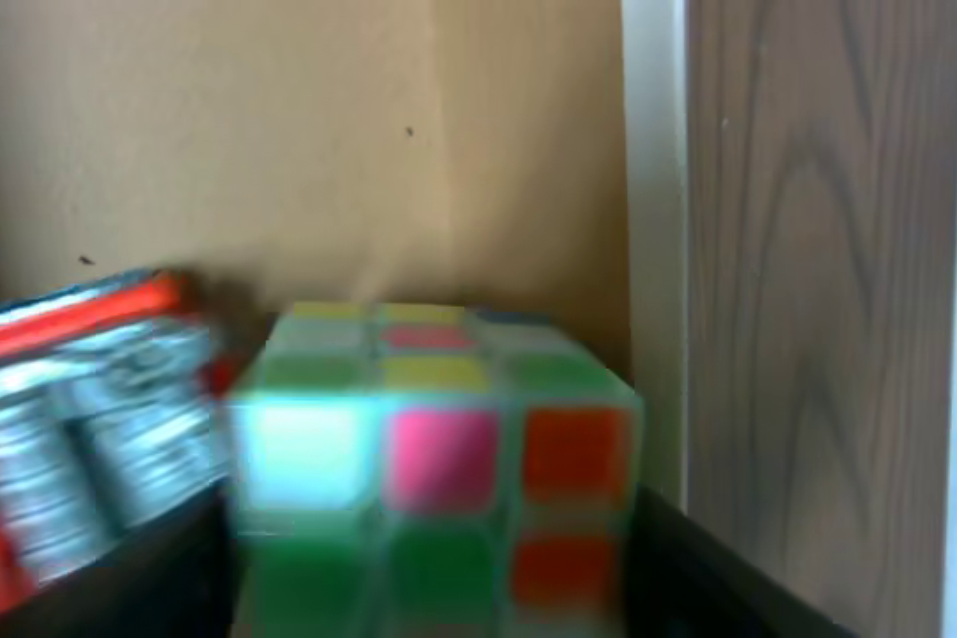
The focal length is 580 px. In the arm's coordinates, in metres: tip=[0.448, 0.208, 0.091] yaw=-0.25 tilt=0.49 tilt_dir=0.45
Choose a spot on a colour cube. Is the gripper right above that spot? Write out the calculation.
Colour cube: at (436, 463)
Spot straight below the gripper: (429, 527)
Gap right in the image ~ -0.003 m
Gap up in the image ~ 0.016 m
Image right, in the arm's axes = (cos(yaw), sin(yaw)) = (cos(-0.25), sin(-0.25)) = (0.969, -0.247)
Image up, in the arm's axes = (-sin(yaw), cos(yaw)) = (0.247, 0.969)
Move = gap right * image right + gap up * image up = -0.003 * (0.969, -0.247) + 0.016 * (0.247, 0.969) = (0.001, 0.016) m
Target = tip + move = (0.448, 0.208) + (0.001, 0.016) = (0.449, 0.224) m
Distance to move = sqrt(0.001**2 + 0.016**2) = 0.016 m
Lined up (within 0.02 m)? 0.016 < 0.02, so yes
